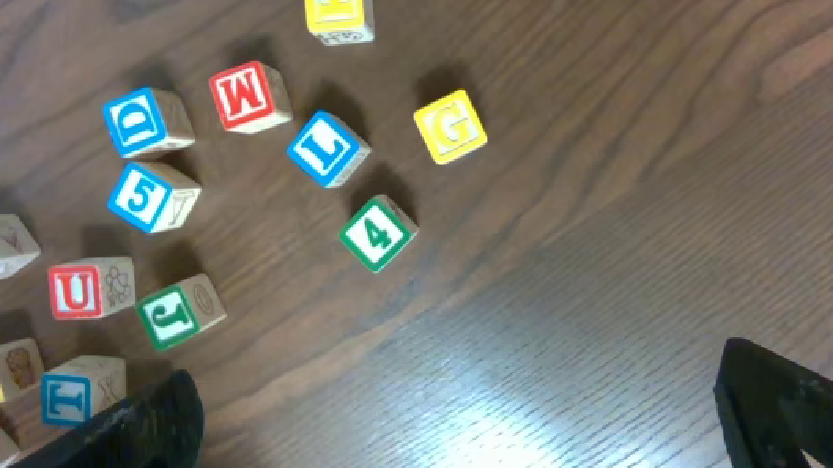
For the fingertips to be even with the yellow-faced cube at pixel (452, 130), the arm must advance 18.5 cm.
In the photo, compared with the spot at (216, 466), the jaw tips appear higher.
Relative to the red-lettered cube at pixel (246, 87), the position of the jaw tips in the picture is lower.
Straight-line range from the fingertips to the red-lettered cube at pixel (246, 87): 22.6 cm.
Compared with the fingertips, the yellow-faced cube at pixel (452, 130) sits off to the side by 0.4 cm to the right.
